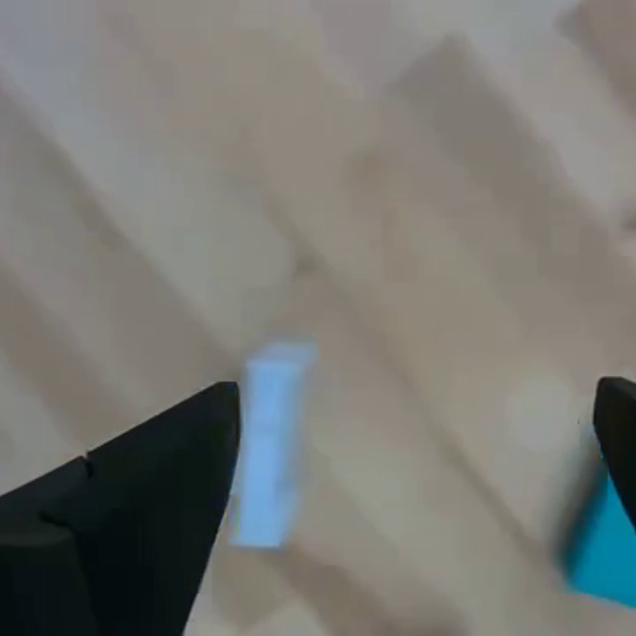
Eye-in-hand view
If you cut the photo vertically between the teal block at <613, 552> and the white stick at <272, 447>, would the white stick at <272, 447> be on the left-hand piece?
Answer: Yes
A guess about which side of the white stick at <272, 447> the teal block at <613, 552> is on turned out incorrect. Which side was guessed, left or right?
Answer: Left
